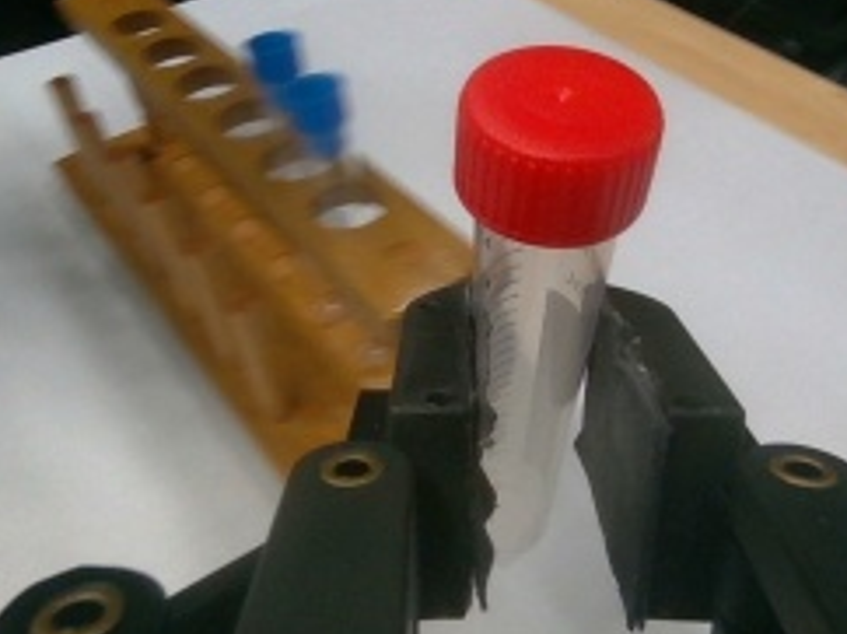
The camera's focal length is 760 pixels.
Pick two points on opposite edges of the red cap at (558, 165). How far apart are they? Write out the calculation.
Physical size ~ 1.8 cm
Opposite edges: (558, 47), (558, 246)
Size in the image = 246 - 47 = 199 px
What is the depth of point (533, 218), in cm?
6.4
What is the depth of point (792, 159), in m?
0.379
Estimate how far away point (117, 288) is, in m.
0.324
